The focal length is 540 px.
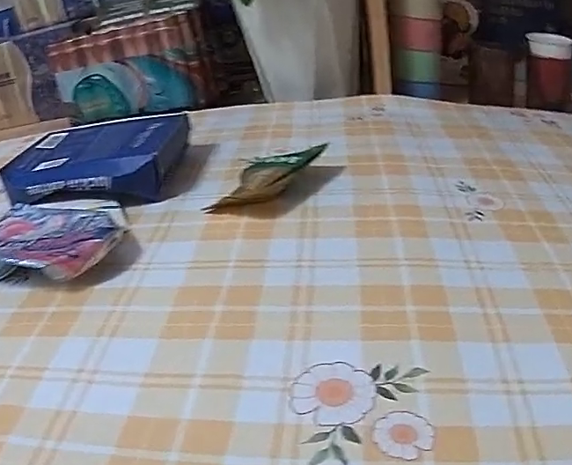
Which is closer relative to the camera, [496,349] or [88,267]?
[496,349]

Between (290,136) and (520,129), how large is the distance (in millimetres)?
260

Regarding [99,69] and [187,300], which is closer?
[187,300]

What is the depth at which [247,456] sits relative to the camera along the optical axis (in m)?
0.207

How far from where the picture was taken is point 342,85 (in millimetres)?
710

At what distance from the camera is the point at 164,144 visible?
1.448 ft

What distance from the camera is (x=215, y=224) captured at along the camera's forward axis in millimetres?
391

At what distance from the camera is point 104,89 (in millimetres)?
699

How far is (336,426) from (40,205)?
329 millimetres

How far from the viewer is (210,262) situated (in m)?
0.345

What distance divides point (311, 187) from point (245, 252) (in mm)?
110

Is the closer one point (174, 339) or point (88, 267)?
point (174, 339)

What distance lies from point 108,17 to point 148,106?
235 millimetres

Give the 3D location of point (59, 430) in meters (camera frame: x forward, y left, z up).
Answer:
(0.221, 0.103, -0.089)

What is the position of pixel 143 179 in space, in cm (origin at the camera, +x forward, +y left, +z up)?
(41.8, 11.0, 4.4)

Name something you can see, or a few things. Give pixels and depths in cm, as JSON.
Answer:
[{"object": "crumpled blue-and-pink foil bag", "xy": [44, 242], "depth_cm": 34.6}, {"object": "dark blue flat cardboard box", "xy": [98, 156], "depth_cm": 43.3}, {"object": "small green sachet", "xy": [270, 174], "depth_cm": 40.2}]

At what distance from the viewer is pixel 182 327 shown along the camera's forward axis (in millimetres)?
287

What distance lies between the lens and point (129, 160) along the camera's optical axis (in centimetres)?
41.7
